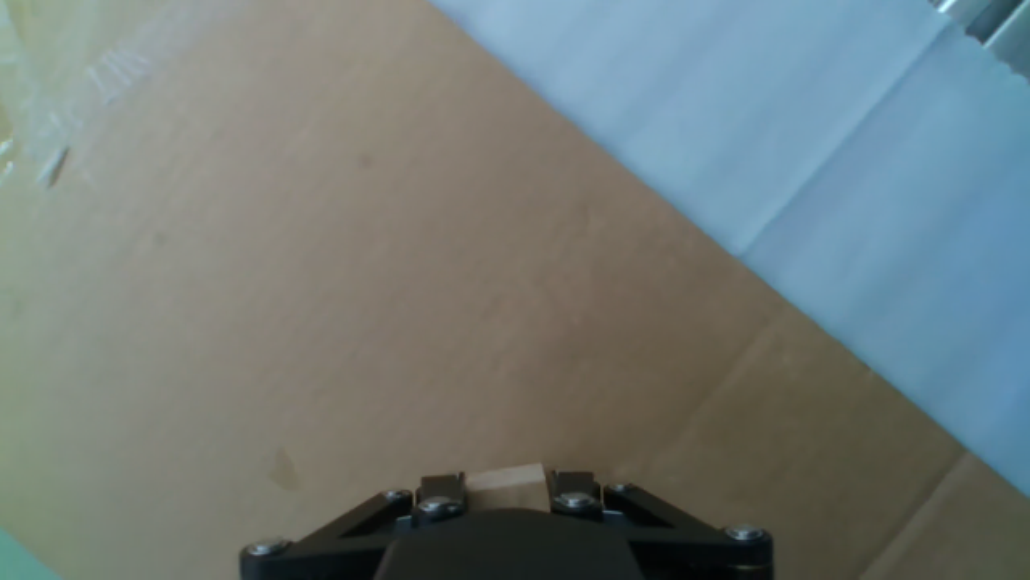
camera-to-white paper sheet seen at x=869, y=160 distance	11 in
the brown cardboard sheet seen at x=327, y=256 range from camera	12 in
